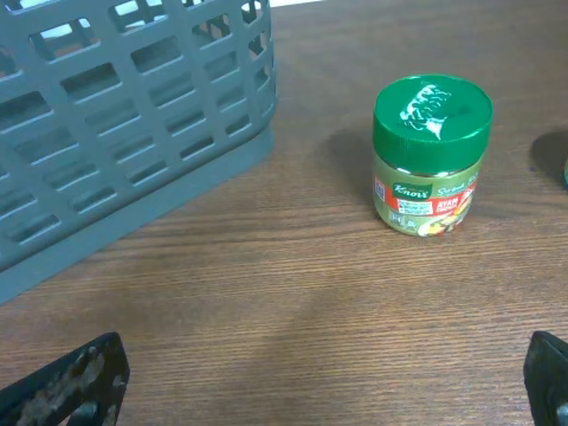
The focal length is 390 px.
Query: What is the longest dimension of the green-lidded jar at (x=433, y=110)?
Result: 102 millimeters.
